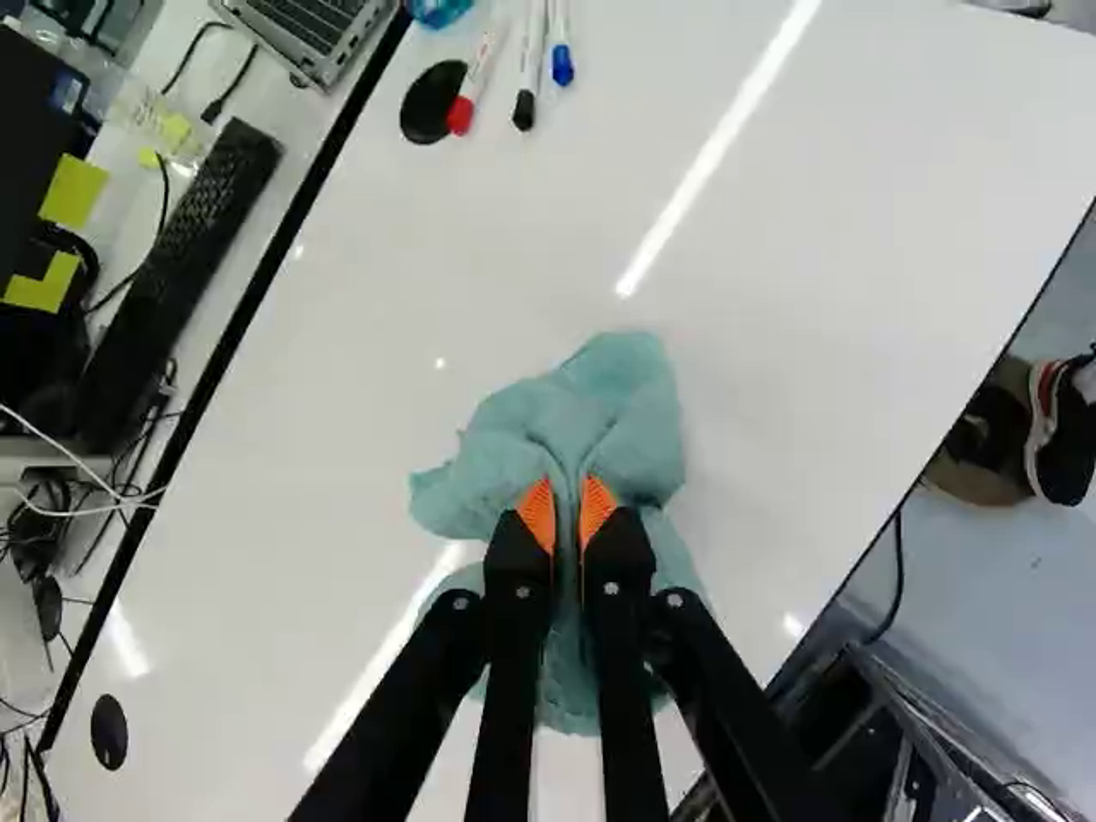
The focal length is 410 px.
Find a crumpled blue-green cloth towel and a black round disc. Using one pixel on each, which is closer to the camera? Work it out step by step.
Crumpled blue-green cloth towel: pixel (600, 403), depth ≈ 20.5 cm
Black round disc: pixel (432, 103), depth ≈ 39.8 cm
Compare the depths: 20.5 < 39.8
Answer: crumpled blue-green cloth towel
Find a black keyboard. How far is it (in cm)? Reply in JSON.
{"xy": [185, 240], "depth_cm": 47.3}
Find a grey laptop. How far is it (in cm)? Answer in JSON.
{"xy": [317, 23], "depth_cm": 44.2}
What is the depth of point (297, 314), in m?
0.432
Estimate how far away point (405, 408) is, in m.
0.366
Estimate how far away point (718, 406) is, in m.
0.277
